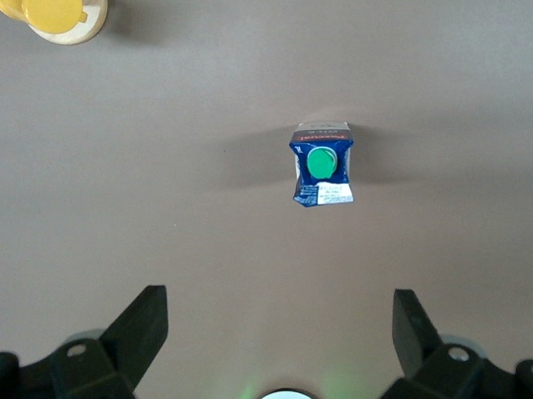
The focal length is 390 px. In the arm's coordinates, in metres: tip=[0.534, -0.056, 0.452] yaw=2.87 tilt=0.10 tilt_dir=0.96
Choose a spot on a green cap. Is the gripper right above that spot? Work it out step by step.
Green cap: at (323, 158)
Where the gripper would land: (303, 178)
Gap right in the picture ≈ 0.022 m
Gap up in the picture ≈ 0.024 m
Picture right, in the arm's axes = (cos(yaw), sin(yaw)) = (cos(2.87), sin(2.87)) = (-0.963, 0.268)
Picture up, in the arm's axes = (-sin(yaw), cos(yaw)) = (-0.268, -0.963)
Move = gap right * picture right + gap up * picture up = 0.022 * (-0.963, 0.268) + 0.024 * (-0.268, -0.963) = (-0.028, -0.017) m
Goal = tip + move = (0.534, -0.056) + (-0.028, -0.017) = (0.506, -0.073) m
Length of the move = sqrt((-0.028)^2 + (-0.017)^2) = 0.033 m
Lined up (within 0.02 m)? 0.033 >= 0.02, so no
